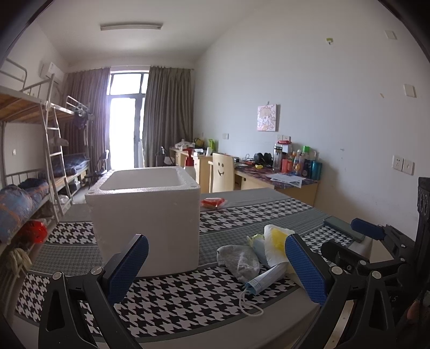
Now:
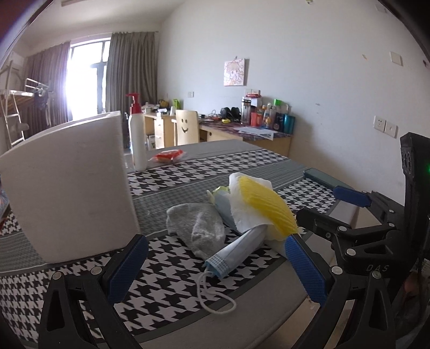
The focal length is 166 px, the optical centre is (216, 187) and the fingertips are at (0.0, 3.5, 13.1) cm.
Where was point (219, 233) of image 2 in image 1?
[255, 266]
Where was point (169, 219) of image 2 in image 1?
[219, 255]
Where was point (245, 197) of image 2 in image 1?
[275, 243]
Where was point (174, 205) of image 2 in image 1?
[221, 245]
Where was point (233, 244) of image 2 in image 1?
[265, 273]
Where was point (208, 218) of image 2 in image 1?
[248, 256]
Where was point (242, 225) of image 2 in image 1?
[271, 262]
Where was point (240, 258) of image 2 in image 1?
[268, 282]
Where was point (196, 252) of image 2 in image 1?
[239, 278]
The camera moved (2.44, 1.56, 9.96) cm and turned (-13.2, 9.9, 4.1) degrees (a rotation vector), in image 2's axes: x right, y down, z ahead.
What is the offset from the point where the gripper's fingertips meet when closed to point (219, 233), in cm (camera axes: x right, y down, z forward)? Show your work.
In image 1: (255, 266)
Lens distortion: too large to triangulate
Estimated depth ≈ 19.1 cm
Right of the camera = (x - centre x) · depth / focal length = (219 - 216) · 19.1 / 166 = 0.3 cm
Down from the camera = (y - centre y) · depth / focal length = (233 - 187) · 19.1 / 166 = 5.3 cm
From the fingertips = (right, down, depth) - fingertips = (0.3, 5.3, 19.1) - (0.0, 3.5, 13.1) = (0.3, 1.8, 6.0) cm
Would closing now pinch that exact spot? no
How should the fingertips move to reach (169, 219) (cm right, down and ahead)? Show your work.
In image 1: (219, 255)
Lens distortion: too large to triangulate
Estimated depth ≈ 22.1 cm
Right of the camera ≈ -6.6 cm
Down from the camera ≈ 4.5 cm
From the fingertips = (right, down, depth) - fingertips = (-6.6, 4.5, 22.1) - (0.0, 3.5, 13.1) = (-6.6, 1.0, 9.0) cm
Would closing now pinch that exact spot? no
